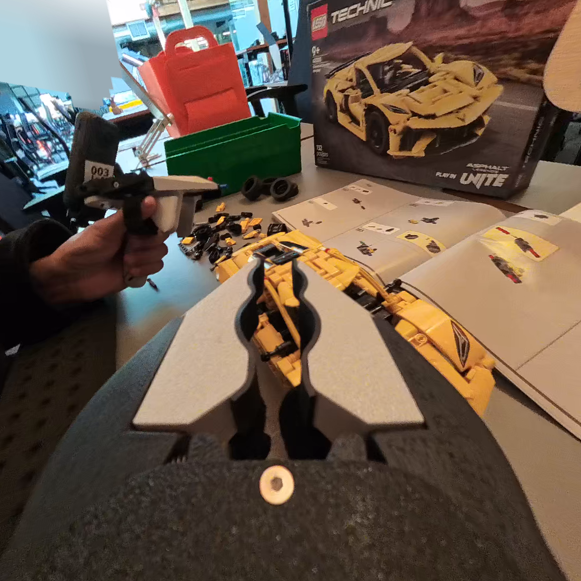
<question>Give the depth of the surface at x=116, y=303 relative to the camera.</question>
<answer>The range from the camera to the surface at x=116, y=303 is 367 millimeters.</answer>
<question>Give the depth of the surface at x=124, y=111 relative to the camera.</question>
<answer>The range from the camera to the surface at x=124, y=111 is 2709 millimeters.</answer>
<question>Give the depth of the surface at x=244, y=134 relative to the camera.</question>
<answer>The range from the camera to the surface at x=244, y=134 is 721 millimeters.</answer>
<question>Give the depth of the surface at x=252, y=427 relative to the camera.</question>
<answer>The range from the camera to the surface at x=252, y=427 is 207 millimeters.</answer>
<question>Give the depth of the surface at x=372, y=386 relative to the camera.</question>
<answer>The range from the camera to the surface at x=372, y=386 is 72 millimeters.</answer>
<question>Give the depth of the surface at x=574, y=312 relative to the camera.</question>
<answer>The range from the camera to the surface at x=574, y=312 is 231 millimeters.</answer>
